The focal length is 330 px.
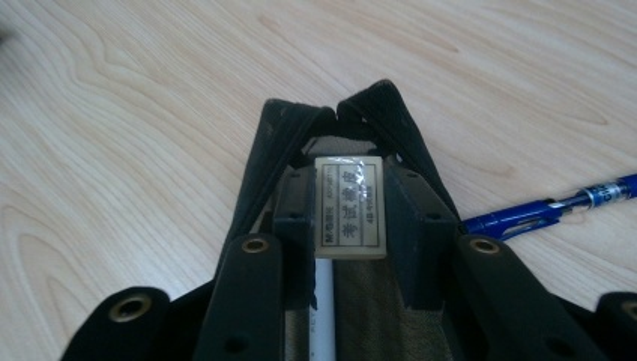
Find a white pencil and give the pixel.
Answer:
(323, 316)

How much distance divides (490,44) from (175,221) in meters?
0.240

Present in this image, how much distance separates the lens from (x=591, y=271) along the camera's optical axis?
162 mm

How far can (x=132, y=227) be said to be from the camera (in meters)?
0.200

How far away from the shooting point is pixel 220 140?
0.218 m

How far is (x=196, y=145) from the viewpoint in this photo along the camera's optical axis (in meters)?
0.219

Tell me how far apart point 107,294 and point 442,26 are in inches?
11.01

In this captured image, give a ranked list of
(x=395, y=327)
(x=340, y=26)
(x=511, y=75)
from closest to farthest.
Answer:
(x=395, y=327) → (x=511, y=75) → (x=340, y=26)

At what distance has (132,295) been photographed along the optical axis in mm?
61

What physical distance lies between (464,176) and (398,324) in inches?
3.55

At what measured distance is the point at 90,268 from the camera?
7.58 inches

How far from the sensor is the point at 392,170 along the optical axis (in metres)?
0.100

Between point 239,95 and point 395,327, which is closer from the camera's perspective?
point 395,327

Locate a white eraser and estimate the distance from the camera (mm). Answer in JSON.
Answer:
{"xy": [349, 206], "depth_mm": 107}

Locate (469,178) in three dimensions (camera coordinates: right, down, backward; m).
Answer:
(0.087, -0.001, -0.188)

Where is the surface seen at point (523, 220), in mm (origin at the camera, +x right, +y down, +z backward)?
(106, 21, -167)

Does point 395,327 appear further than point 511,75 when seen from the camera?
No

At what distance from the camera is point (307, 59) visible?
237 millimetres

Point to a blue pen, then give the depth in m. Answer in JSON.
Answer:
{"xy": [541, 211], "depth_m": 0.167}
